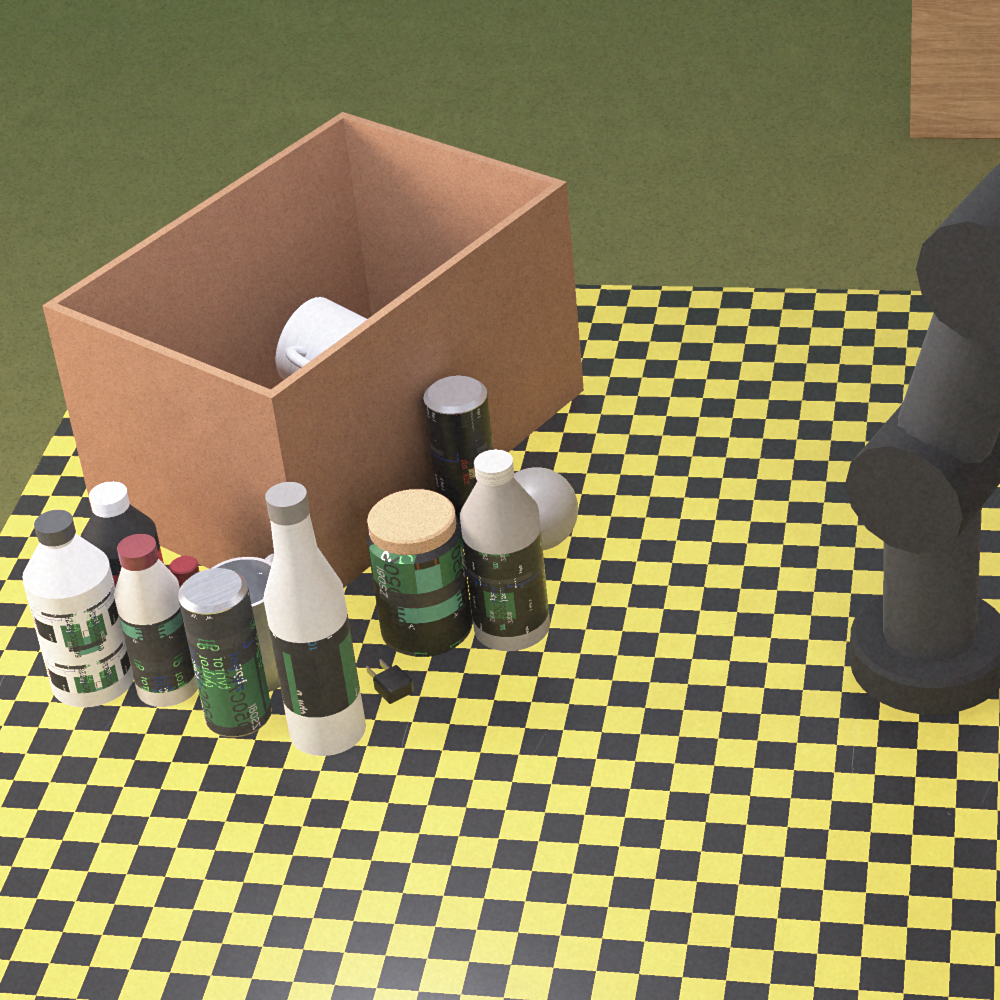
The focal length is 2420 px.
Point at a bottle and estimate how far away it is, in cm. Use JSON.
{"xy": [504, 557], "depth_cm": 188.4}
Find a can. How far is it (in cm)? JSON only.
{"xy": [225, 652], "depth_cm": 183.2}
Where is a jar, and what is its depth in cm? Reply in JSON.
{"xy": [419, 573], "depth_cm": 188.7}
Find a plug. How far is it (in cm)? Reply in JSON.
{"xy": [391, 682], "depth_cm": 190.0}
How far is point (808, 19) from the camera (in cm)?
418.1
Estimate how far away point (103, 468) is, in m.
2.086
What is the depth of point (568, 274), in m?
2.143
